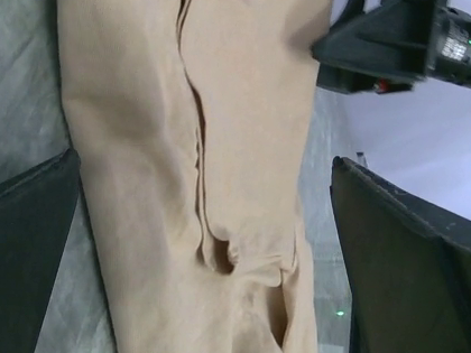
Distance from the claw tips to the tan cloth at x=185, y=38 is estimated at 10.4 centimetres.
